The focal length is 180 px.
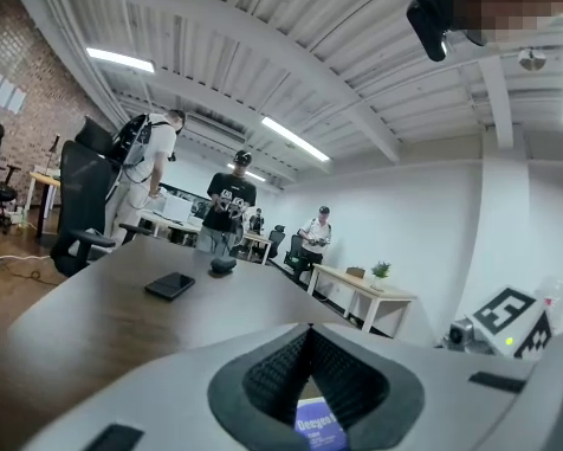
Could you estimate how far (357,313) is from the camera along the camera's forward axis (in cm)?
239.7

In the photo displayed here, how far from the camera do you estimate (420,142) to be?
6.934 feet

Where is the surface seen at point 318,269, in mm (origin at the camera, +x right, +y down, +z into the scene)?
(449, 537, 2102)

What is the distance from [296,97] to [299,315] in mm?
2905

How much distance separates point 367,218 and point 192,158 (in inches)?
204.22

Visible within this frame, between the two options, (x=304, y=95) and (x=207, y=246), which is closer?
(x=207, y=246)

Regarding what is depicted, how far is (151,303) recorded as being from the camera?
33.3 centimetres

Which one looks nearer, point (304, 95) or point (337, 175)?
point (304, 95)

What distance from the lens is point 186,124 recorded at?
362.7cm

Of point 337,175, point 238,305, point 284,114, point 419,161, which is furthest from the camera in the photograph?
point 337,175

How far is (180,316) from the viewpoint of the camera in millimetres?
334

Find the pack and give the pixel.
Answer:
[321, 431]

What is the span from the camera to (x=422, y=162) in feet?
6.67

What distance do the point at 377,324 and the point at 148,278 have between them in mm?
2580

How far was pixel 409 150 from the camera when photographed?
2259mm

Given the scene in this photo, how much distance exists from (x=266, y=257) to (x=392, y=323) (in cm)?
266.7

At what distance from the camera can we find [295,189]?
198.75 inches

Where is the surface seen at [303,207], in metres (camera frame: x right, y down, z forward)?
(0.545, -0.450, 4.451)
